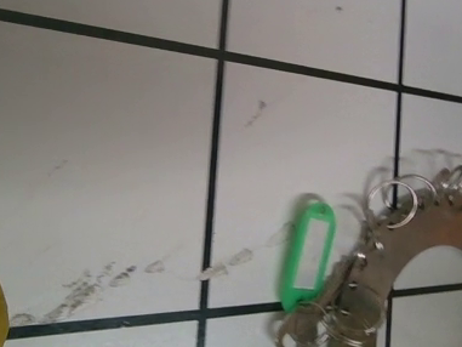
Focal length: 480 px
[request] Which way — right or left — should the gripper move to line up with the green key located at (308, 251)?
[reply] right
[request] Will the fingertips stop short of the green key located at (308, 251) if the gripper is pushed forward 20 cm? Write 1 for yes and 0 for no.
[reply] 0
